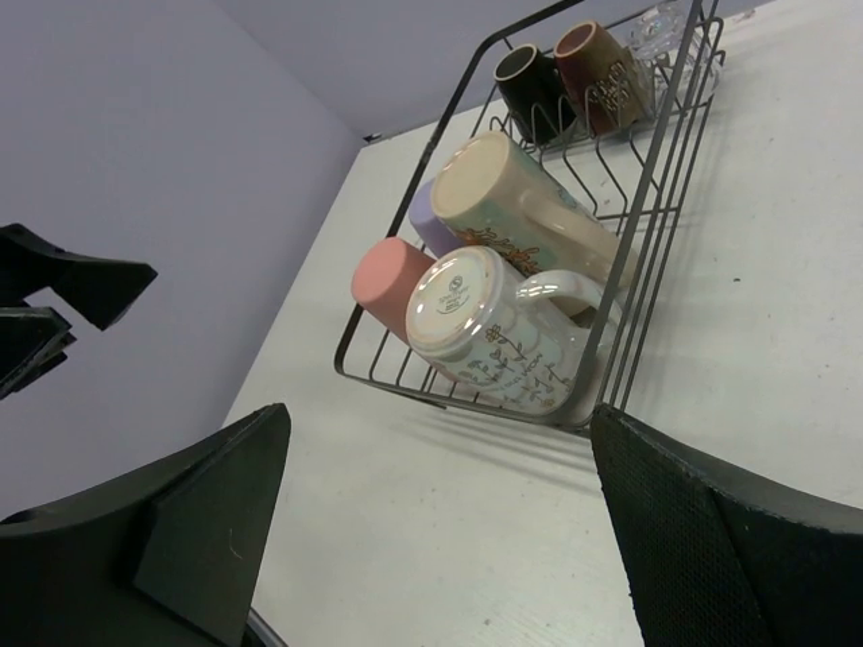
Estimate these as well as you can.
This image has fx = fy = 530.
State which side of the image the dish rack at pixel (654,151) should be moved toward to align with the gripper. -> Left
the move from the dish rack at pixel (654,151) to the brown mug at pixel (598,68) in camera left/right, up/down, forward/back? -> Left: 0.5 cm; up: 11.1 cm; forward: 11.0 cm
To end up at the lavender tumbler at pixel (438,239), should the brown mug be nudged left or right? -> Left
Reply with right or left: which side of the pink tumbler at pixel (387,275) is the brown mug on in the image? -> Right
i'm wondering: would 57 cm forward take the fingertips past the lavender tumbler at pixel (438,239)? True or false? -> True
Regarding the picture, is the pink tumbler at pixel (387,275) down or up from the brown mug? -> Down
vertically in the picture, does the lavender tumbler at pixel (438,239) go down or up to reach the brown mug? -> Up
